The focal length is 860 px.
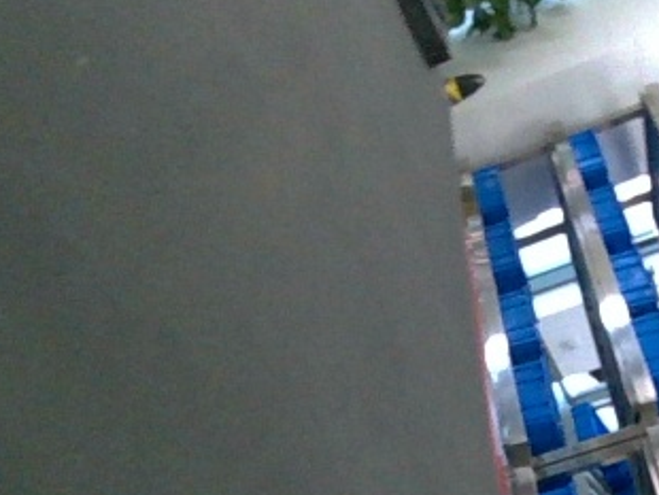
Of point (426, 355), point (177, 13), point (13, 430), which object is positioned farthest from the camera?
point (426, 355)

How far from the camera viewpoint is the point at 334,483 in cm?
49.8

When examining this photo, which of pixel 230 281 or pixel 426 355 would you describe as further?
pixel 426 355

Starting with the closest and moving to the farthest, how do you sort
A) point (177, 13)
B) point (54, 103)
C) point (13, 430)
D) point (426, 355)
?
point (13, 430)
point (54, 103)
point (177, 13)
point (426, 355)

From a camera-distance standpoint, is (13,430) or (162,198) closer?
(13,430)

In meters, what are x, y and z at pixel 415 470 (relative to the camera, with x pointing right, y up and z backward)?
(0.064, -0.169, -0.637)

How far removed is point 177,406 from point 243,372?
7.1 centimetres

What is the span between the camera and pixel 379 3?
1211mm

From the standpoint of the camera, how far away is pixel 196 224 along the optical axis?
46.7 centimetres

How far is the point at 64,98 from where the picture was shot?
0.400 m

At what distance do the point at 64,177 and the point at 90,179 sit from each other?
0.017 m

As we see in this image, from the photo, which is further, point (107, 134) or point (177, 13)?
point (177, 13)

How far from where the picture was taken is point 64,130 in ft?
1.279

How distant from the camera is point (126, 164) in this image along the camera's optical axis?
0.427 m

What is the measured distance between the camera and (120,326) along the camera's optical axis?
368 mm

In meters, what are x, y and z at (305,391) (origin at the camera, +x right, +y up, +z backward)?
(-0.014, -0.085, -0.509)

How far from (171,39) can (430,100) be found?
32.32 inches

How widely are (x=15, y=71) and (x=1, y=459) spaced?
0.545 ft

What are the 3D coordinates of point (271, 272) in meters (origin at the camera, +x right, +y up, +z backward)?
(-0.034, -0.016, -0.532)

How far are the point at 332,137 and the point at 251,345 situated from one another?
1.097 feet

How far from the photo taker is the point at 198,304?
1.423 feet

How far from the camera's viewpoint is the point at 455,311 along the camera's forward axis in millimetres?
964
